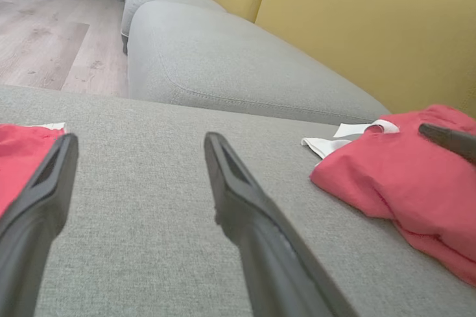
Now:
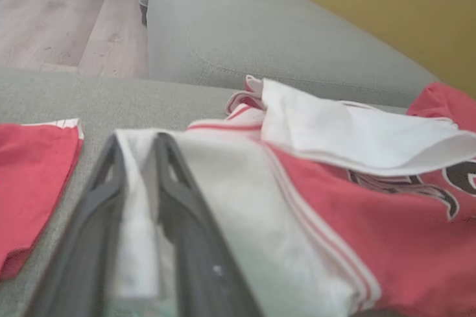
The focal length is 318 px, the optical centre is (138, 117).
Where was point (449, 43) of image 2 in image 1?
[391, 74]
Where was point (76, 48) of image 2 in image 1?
[60, 74]
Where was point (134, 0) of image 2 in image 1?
[116, 31]
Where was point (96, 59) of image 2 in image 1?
[78, 84]
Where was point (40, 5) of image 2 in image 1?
[25, 32]
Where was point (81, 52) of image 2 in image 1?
[64, 77]
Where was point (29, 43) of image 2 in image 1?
[14, 67]
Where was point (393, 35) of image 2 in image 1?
[346, 67]
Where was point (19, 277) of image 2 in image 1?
hidden
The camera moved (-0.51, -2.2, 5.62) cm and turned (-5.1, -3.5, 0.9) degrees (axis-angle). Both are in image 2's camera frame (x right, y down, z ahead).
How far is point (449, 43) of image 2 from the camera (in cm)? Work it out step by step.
Match in image 1: (391, 74)
Lens distortion: too large to triangulate
Depth ≈ 66.5 cm
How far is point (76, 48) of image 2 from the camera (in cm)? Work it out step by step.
Match in image 1: (60, 74)
Lens distortion: small
Corrected for the turn = (60, 74) rotated by (5.1, 3.5, -0.9) degrees = (78, 47)
Shift in x = 78 − 76 = 2 px, too small to triangulate
Depth ≈ 133.3 cm
